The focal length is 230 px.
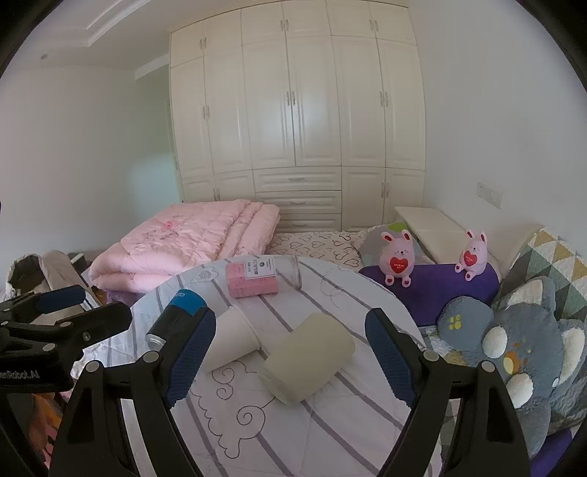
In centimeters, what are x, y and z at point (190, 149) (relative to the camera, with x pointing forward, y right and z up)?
(190.9, -95.7, 99.4)

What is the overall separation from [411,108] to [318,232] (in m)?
1.39

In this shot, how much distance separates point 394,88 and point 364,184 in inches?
37.03

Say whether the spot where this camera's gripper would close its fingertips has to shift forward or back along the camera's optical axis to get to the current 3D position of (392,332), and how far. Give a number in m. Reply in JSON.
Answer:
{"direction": "back", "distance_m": 0.042}

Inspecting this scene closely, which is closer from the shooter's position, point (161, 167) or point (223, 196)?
point (223, 196)

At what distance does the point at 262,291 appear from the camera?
40.4 cm

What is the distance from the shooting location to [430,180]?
1596mm

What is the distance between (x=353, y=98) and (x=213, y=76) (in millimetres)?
1279

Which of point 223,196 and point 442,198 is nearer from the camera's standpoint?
point 442,198

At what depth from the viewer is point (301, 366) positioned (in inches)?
8.47

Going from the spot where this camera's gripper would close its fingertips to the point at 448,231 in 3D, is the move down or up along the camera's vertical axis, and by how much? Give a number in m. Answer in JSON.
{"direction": "up", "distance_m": 0.163}

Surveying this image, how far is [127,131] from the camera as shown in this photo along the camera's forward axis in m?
2.00

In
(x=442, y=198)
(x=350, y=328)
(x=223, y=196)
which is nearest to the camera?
(x=350, y=328)

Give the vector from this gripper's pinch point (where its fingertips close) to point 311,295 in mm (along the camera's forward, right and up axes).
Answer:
(282, 40, -44)

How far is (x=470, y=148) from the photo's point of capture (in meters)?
0.95

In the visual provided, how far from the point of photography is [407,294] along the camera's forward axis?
62.8 centimetres

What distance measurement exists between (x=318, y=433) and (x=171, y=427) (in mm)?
218

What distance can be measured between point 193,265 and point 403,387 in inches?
37.26

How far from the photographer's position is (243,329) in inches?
10.66

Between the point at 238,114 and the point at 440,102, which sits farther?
the point at 238,114

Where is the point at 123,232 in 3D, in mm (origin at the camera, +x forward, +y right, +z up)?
(2215, -2013, 236)

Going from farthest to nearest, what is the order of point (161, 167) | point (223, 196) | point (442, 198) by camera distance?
point (161, 167), point (223, 196), point (442, 198)

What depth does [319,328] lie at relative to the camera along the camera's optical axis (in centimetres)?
24.7

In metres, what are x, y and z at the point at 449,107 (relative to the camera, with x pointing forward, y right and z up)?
(1.046, 1.136, 1.016)

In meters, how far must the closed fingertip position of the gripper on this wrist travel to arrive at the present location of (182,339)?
0.07

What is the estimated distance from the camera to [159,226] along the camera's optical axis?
1289mm

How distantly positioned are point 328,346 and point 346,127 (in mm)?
1873
